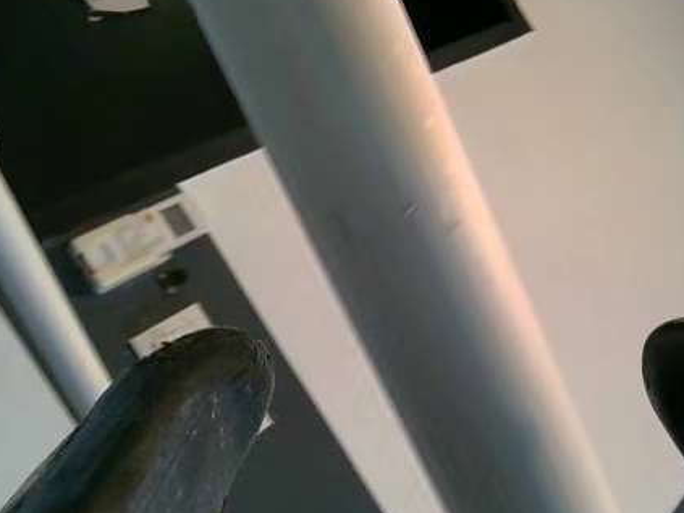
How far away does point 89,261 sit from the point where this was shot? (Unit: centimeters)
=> 68.4 cm
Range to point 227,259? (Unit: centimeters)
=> 73.5 cm
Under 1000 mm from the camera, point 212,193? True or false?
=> true
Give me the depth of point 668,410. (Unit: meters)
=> 0.091 m
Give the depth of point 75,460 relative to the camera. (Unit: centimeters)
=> 6.6 cm
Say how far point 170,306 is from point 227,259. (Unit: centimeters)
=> 8.0 cm
